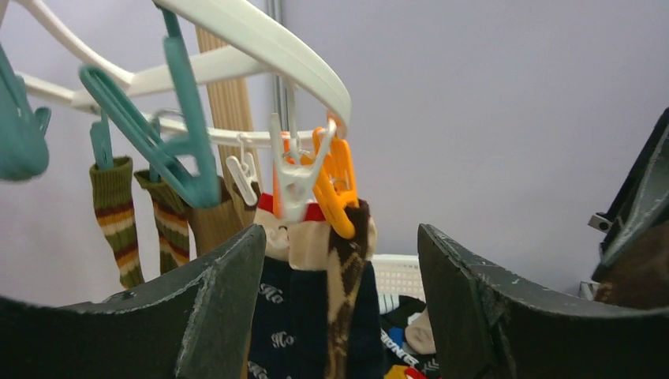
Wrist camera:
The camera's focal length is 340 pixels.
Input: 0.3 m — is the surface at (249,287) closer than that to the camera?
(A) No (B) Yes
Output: B
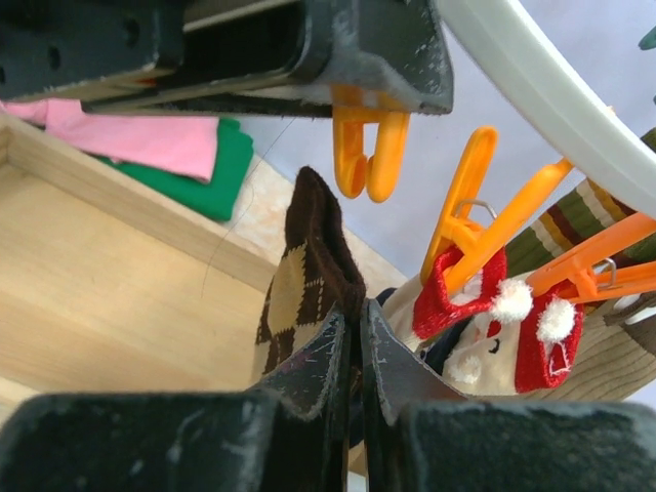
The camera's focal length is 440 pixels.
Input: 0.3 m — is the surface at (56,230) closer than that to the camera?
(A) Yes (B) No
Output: B
